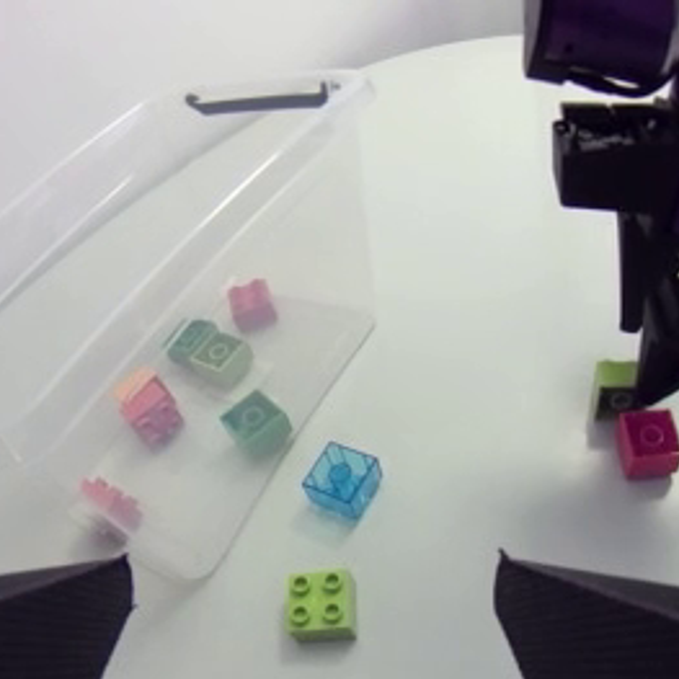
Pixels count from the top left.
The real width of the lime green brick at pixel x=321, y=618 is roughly 3.3 centimeters.
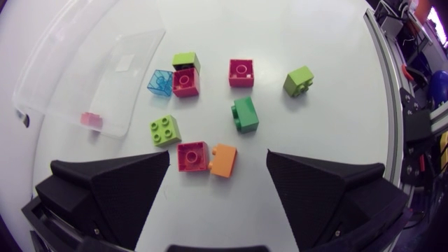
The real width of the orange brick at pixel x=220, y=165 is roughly 2.0 centimeters.
